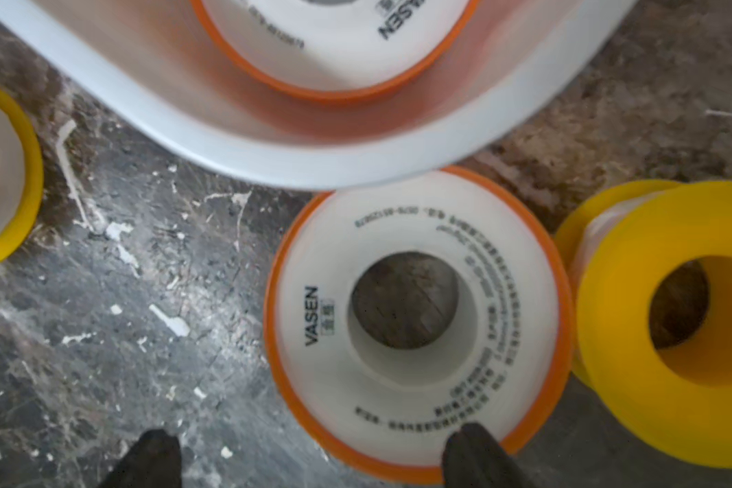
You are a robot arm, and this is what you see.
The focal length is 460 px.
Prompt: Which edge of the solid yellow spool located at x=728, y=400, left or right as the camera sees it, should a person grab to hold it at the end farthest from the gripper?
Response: right

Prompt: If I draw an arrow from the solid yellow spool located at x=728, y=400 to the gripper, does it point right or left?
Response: left

